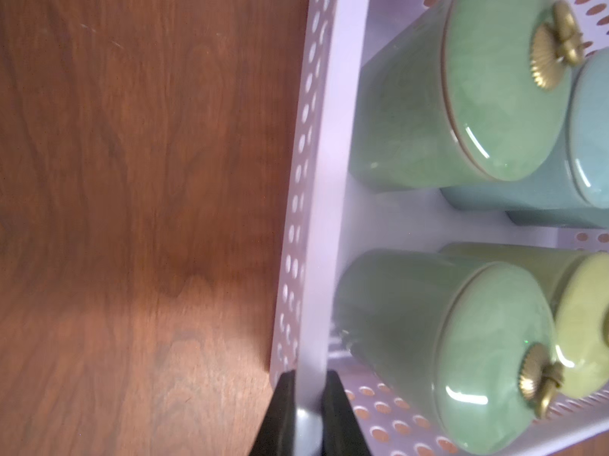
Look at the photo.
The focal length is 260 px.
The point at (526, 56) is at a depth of 90mm.
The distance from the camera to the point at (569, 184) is 128mm.
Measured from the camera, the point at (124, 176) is 126mm away.
